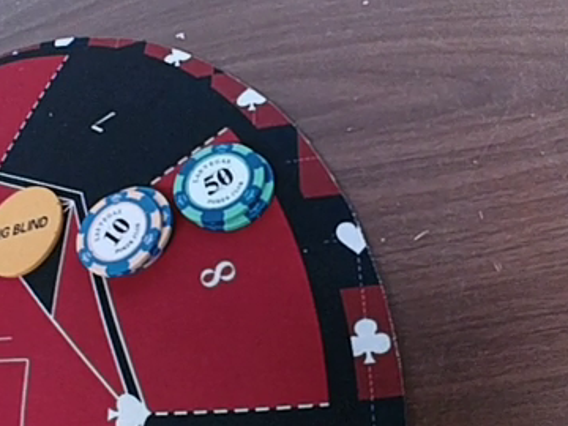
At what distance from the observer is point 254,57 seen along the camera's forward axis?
0.274 meters

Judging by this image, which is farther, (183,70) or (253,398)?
(183,70)

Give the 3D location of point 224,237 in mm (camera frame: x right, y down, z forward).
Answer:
(-24, 10, 217)

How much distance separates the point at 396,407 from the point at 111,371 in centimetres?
11.0

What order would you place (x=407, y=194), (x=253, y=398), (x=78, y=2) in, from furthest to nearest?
(x=78, y=2)
(x=407, y=194)
(x=253, y=398)

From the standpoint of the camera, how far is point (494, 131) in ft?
0.729

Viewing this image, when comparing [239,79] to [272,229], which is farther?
[239,79]

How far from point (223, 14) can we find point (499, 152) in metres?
0.177

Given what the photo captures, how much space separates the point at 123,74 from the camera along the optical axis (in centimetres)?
28.5

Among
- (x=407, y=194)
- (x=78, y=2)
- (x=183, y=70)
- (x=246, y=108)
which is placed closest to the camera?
(x=407, y=194)

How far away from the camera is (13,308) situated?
22.1 centimetres

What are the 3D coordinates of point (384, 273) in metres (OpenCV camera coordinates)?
(0.038, 0.023, 0.198)

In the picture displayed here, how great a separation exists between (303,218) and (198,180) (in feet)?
0.161

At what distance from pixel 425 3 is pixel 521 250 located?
15.5 centimetres

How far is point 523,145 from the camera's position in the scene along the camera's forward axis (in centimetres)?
21.6

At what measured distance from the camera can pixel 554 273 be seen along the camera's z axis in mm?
184

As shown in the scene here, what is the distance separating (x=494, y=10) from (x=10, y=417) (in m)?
0.309

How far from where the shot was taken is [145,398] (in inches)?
7.41

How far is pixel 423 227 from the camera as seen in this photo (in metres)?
0.205

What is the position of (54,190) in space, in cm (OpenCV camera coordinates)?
(-11.4, -1.3, 25.2)

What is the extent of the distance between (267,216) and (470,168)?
0.087 m

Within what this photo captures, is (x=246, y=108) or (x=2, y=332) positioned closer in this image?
(x=2, y=332)

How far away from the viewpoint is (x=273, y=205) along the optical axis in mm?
220
